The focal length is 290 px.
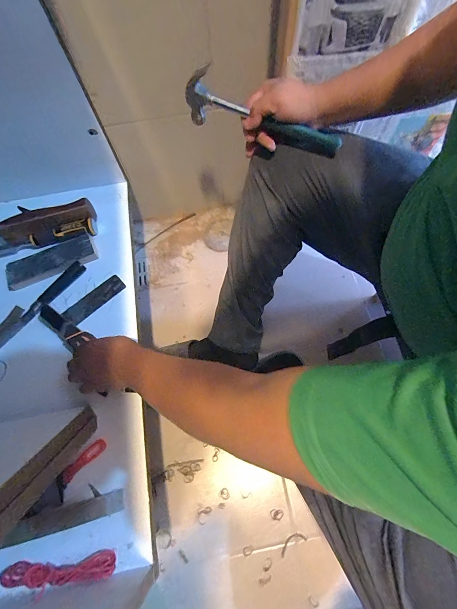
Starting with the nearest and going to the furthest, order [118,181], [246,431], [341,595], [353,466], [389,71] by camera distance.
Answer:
[353,466], [246,431], [389,71], [341,595], [118,181]

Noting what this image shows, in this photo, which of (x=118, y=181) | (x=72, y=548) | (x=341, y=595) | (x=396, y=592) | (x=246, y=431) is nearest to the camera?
(x=246, y=431)

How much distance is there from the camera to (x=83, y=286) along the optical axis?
0.601 meters

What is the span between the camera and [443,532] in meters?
0.130

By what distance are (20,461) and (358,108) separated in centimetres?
74.5

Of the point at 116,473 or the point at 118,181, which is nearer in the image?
the point at 116,473

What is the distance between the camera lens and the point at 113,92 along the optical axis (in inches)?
21.33

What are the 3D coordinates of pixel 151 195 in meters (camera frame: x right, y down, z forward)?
(-0.208, -0.297, 0.794)

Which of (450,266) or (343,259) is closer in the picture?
(450,266)

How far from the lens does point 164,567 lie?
1.786 feet

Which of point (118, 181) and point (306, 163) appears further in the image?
point (118, 181)

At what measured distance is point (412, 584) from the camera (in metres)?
0.287

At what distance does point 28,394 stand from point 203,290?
17.20 inches

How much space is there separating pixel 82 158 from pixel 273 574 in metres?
0.923

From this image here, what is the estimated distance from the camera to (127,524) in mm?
438

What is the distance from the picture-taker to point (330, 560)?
1.751 ft

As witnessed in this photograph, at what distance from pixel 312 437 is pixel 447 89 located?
471mm

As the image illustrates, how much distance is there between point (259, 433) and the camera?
0.211 metres

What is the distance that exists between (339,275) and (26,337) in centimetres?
73.3

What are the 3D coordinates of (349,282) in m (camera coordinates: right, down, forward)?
(0.325, -0.058, 0.759)

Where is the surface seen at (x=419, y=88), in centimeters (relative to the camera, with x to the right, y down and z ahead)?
(25.2, -28.4, 37.6)

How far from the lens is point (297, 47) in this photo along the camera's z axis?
41.5cm

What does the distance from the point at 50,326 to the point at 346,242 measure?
23.10 inches
